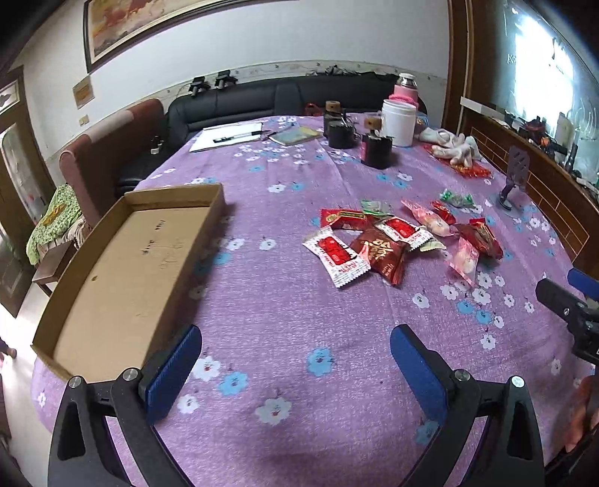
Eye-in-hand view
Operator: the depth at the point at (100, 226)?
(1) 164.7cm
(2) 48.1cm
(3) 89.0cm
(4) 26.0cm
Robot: (4) 26.0cm
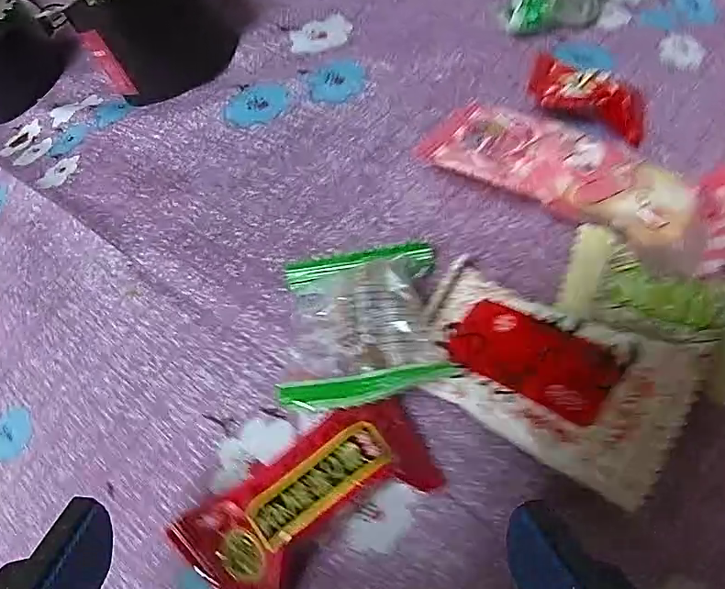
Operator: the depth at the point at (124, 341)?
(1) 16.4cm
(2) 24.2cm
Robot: (1) 16.4cm
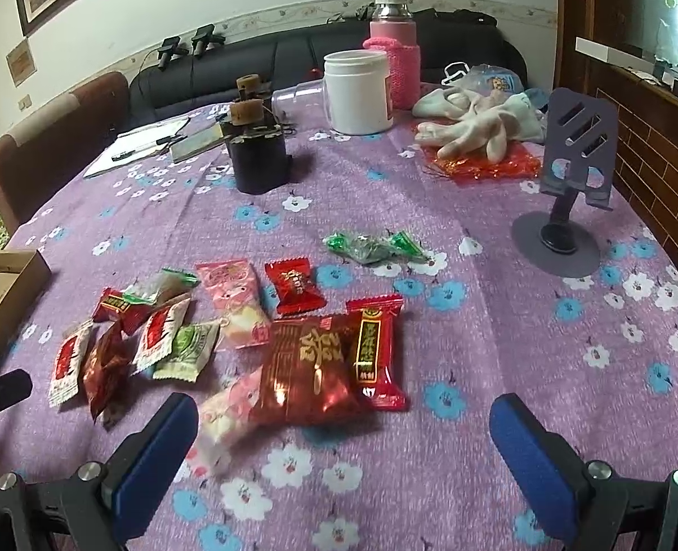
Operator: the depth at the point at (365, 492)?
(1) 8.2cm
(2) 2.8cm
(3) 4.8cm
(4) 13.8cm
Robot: (4) 13.8cm
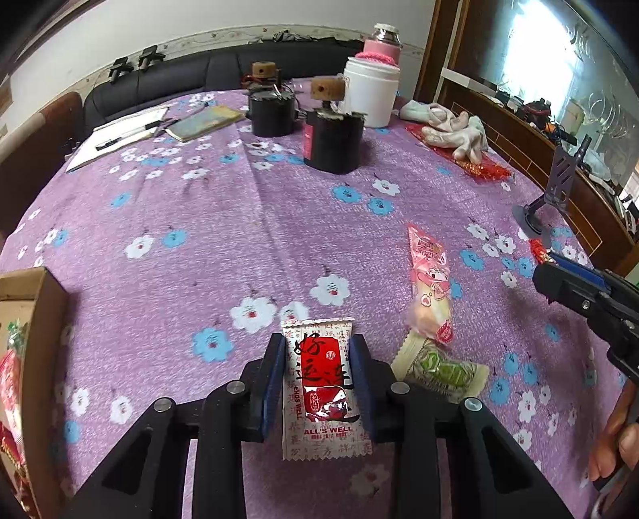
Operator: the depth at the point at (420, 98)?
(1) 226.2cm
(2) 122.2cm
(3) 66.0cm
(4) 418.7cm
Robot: (2) 122.2cm
